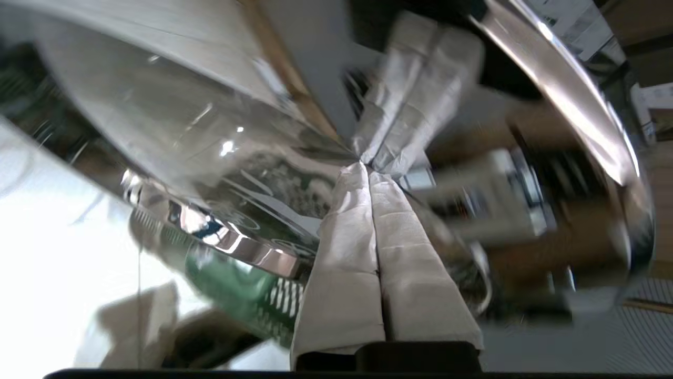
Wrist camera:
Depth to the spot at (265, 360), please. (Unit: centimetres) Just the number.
71.7

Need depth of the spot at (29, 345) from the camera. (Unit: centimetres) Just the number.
64.9

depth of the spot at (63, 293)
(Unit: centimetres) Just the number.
68.8

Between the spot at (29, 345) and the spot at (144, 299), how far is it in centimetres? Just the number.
20.1

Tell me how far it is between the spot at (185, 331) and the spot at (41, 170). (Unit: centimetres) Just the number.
46.8

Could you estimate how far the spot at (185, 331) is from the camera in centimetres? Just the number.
82.9

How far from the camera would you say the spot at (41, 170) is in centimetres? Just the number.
68.1

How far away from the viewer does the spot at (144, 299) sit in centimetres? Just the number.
78.1

